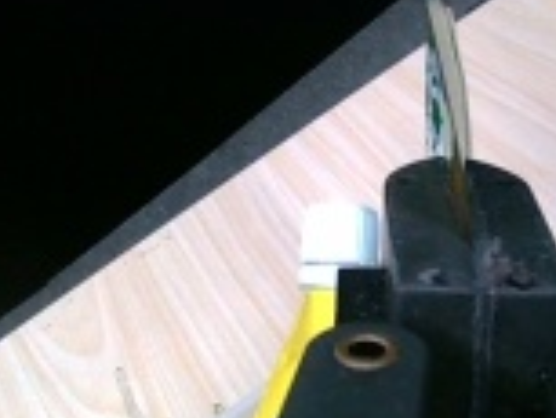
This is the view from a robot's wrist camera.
how far away is the surface at x=81, y=321 from the camera in this shot
Answer:
43.7 centimeters
Say which is more distant from the camera: the surface at x=176, y=223 or the surface at x=321, y=376.
Answer:
the surface at x=176, y=223
Estimate the distance between the camera and the surface at x=227, y=263.
Answer:
42.6 centimeters
10 centimeters: is the surface at x=423, y=245 farther than that from the camera? True or false?
Answer:
false
How far does the surface at x=466, y=408 lie from the point of view of this shot?
Answer:
8.0 centimeters
